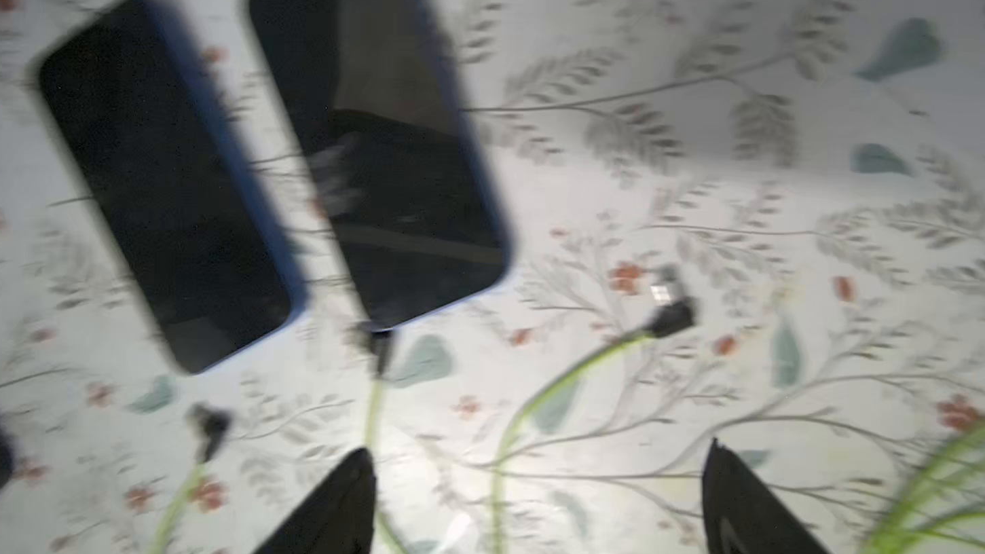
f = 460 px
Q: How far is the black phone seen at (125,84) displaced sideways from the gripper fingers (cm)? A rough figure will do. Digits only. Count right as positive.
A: -18
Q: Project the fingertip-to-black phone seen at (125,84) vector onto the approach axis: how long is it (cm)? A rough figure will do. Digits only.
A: 14
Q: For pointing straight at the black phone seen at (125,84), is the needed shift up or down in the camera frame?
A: up
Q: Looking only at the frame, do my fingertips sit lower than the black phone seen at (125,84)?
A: yes
